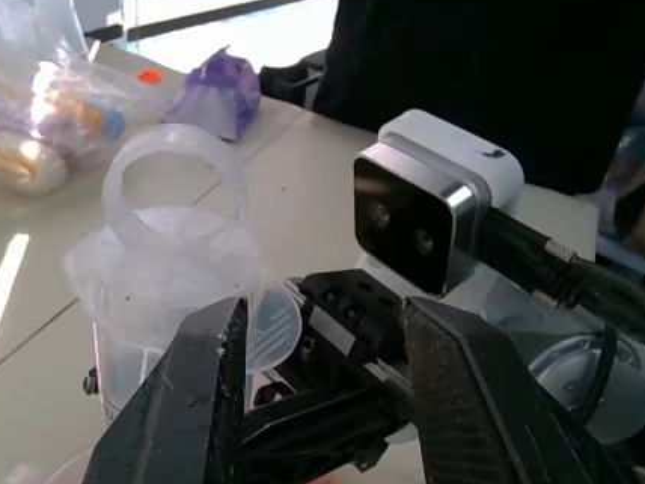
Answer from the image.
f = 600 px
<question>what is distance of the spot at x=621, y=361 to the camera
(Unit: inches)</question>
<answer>It's 10.6 inches away.</answer>
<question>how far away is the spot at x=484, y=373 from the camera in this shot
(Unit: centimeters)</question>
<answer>About 7.5 centimeters.</answer>
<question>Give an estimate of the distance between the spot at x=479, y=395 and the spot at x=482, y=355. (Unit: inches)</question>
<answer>I get 0.3 inches.</answer>
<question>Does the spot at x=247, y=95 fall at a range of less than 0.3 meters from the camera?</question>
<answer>No.</answer>
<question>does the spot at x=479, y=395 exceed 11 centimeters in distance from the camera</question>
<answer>No.</answer>
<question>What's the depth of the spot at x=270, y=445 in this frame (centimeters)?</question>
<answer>Approximately 15.8 centimeters.</answer>
